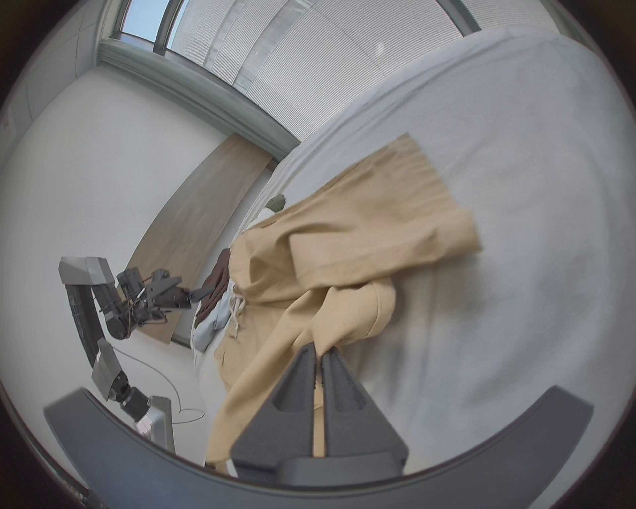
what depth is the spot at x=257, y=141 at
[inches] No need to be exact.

46 inches.

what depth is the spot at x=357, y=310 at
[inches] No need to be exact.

3 inches.

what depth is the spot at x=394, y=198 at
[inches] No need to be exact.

6 inches.

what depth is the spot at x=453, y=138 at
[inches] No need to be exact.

5 inches.

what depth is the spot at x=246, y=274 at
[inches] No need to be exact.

11 inches.

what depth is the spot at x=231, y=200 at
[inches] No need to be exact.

41 inches.

